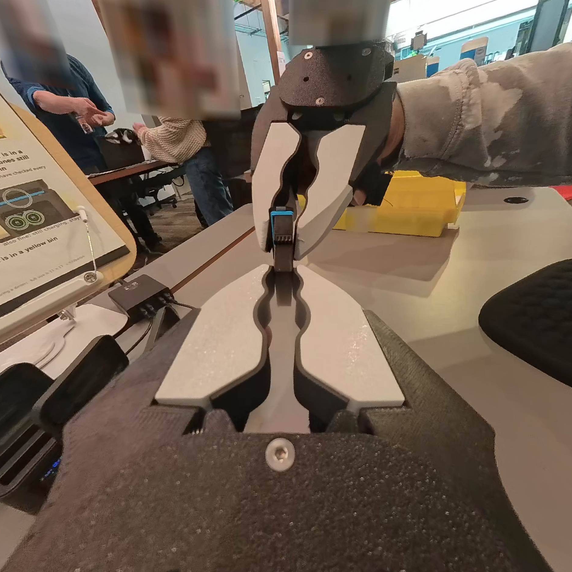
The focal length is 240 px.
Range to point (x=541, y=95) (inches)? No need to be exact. approx. 8 inches
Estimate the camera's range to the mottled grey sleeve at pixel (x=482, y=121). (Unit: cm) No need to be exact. approx. 20 centimeters
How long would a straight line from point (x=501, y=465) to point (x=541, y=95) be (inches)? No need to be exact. approx. 11 inches
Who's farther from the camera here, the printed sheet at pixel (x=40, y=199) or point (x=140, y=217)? point (x=140, y=217)
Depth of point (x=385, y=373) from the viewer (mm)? approx. 71 millimeters
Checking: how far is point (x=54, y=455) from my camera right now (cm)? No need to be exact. approx. 18 centimeters
